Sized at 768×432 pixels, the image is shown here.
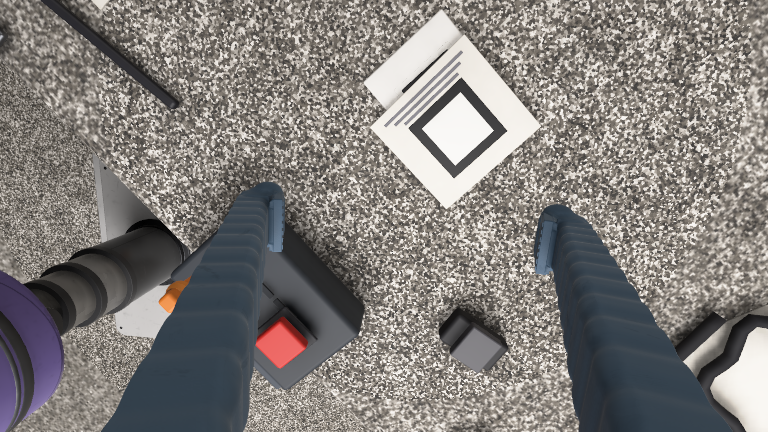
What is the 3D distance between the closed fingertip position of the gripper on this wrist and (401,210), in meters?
0.23

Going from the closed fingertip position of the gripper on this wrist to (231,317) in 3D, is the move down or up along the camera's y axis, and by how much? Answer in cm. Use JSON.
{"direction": "down", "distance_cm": 2.3}

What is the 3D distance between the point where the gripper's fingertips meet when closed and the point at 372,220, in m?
0.24

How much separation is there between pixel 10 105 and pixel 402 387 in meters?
1.56

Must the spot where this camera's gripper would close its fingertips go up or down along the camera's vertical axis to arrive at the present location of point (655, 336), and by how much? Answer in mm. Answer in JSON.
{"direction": "down", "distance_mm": 30}

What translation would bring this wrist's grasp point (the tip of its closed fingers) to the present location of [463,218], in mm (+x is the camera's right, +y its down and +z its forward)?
(90, -2, 231)

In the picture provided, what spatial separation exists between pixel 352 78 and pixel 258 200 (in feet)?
0.96

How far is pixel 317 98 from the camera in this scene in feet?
1.67

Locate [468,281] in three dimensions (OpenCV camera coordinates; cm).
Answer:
(12.1, 9.4, 55.4)

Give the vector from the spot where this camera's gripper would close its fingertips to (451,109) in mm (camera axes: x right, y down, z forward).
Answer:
(66, -140, 187)

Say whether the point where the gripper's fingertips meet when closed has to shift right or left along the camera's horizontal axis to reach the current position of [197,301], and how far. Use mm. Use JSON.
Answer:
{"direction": "left", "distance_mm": 75}

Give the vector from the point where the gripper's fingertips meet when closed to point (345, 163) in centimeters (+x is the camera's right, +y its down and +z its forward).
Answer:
(-7.2, -7.6, 22.4)

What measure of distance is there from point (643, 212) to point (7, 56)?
34.58 inches

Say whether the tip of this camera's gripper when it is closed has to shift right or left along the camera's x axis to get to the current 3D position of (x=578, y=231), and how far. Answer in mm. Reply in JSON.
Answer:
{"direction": "right", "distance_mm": 101}

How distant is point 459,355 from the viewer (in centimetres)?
53.3

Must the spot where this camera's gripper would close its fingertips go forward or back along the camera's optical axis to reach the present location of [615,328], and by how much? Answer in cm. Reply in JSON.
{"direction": "back", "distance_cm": 18.6}

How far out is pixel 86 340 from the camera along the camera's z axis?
1.46m

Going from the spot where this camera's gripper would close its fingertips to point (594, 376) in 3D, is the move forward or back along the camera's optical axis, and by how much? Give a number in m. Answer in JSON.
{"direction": "back", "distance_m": 0.200}

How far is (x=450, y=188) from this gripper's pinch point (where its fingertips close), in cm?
23.0

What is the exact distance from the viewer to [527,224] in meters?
0.53
